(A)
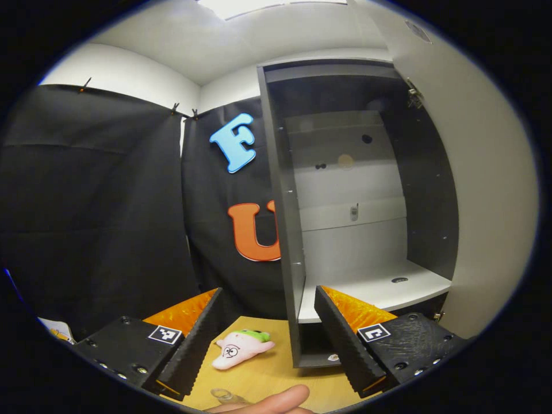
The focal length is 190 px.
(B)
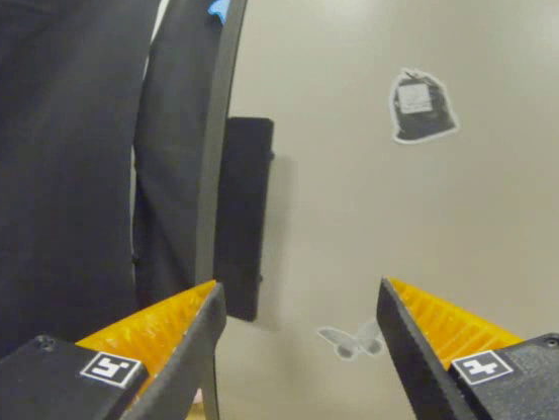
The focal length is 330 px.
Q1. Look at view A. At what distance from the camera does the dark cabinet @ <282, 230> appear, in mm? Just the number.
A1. 260

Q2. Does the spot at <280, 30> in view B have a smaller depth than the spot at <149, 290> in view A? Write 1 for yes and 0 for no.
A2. 1

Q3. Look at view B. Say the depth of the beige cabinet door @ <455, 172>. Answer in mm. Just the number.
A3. 171

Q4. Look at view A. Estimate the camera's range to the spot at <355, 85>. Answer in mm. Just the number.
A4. 327

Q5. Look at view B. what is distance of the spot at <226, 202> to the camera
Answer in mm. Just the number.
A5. 192

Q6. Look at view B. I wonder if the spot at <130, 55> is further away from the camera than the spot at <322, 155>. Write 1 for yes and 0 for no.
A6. 1

